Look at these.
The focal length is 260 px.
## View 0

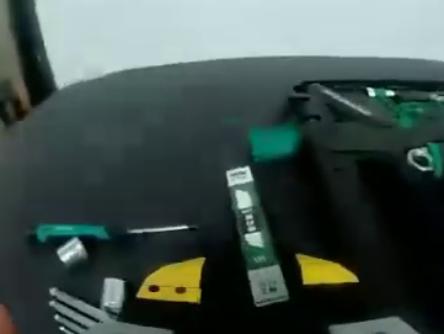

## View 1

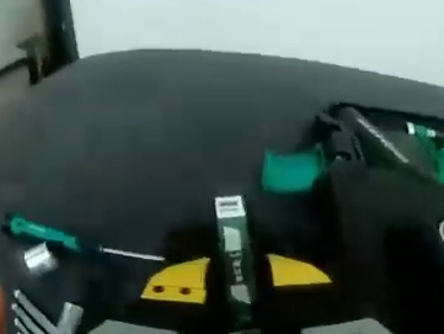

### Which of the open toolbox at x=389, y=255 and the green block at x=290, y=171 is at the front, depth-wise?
The open toolbox, it seems.

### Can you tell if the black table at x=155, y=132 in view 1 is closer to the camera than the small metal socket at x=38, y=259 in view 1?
No.

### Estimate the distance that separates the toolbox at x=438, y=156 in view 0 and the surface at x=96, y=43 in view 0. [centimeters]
It comes to 56.5 cm.

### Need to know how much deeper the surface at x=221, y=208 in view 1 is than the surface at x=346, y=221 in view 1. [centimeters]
Depth difference is 2.1 cm.

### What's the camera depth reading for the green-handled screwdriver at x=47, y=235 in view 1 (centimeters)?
About 13.2 cm from the camera.

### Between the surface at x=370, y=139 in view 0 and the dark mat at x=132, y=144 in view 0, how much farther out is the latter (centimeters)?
9.8 cm behind.

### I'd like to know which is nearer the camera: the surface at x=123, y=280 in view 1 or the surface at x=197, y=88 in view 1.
The surface at x=123, y=280 in view 1, it seems.

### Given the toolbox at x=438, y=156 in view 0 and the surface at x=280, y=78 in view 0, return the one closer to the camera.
The nearer one is the toolbox at x=438, y=156 in view 0.

